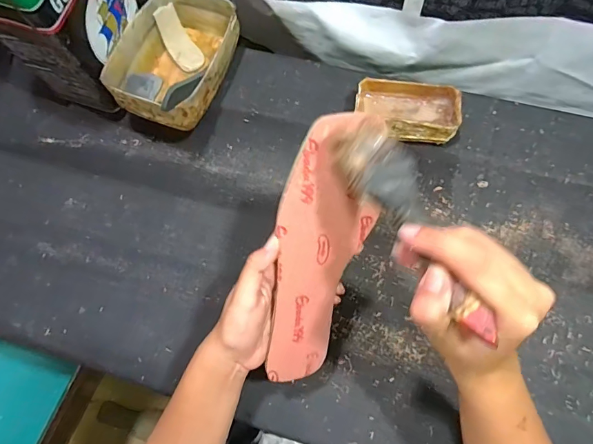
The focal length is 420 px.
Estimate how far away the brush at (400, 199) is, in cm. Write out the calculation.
Edges: (337, 138), (495, 339)
True size across the line of sight ≈ 14.9 cm
Size in the image = √((495 - 337)² + (339 - 138)²) = 256 px
Depth = focal length × true size / size in the image = 420 × 14.9 / 256 = 24.4 cm
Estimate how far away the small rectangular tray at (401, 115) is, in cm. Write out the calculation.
Edges: (354, 105), (462, 117)
True size across the line of sight ≈ 13.9 cm
Size in the image = √((462 - 354)² + (117 - 105)²) = 109 px
Depth = focal length × true size / size in the image = 420 × 13.9 / 109 = 53.6 cm
